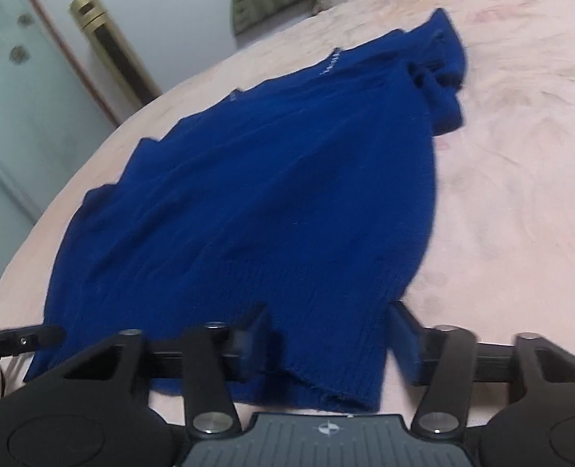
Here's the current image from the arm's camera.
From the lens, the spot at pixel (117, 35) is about 130.4 centimetres away.
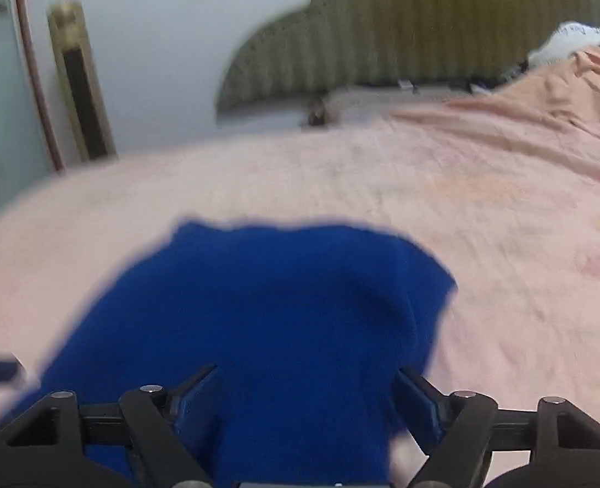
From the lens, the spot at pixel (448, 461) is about 6.2 centimetres away.
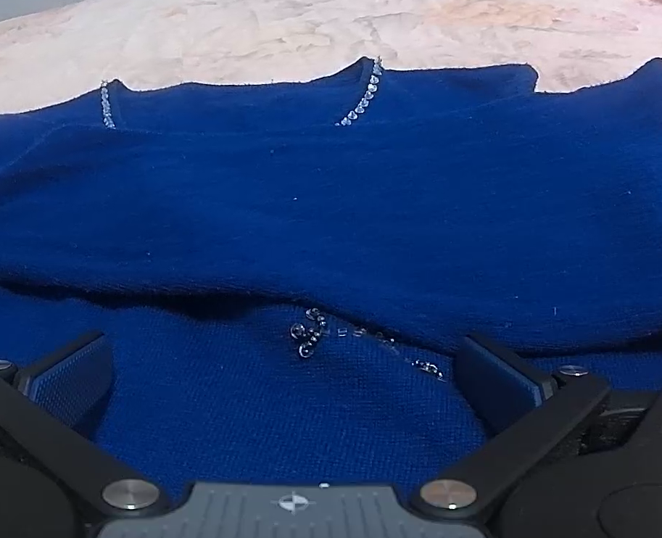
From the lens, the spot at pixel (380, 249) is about 17.8 centimetres away.
